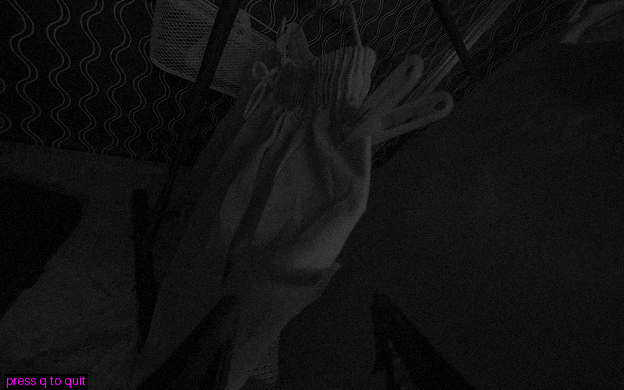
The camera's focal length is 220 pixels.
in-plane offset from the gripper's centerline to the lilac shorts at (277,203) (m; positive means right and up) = -0.022, 0.009
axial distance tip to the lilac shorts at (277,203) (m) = 0.069
